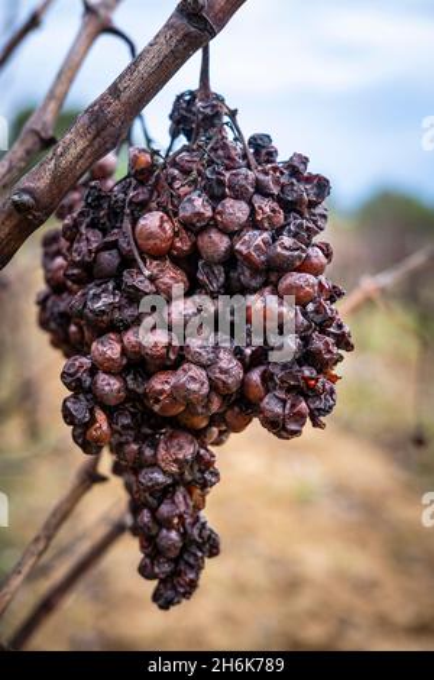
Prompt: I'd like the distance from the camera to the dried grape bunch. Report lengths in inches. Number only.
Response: 12.7

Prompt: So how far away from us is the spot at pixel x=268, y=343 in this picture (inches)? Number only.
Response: 12.9

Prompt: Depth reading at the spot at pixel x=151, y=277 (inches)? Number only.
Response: 13.0

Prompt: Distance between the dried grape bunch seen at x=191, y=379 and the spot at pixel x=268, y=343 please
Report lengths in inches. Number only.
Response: 1.0

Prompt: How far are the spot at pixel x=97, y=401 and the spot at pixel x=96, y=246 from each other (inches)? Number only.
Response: 2.0

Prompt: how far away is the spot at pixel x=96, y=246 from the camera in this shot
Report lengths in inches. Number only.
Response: 13.4

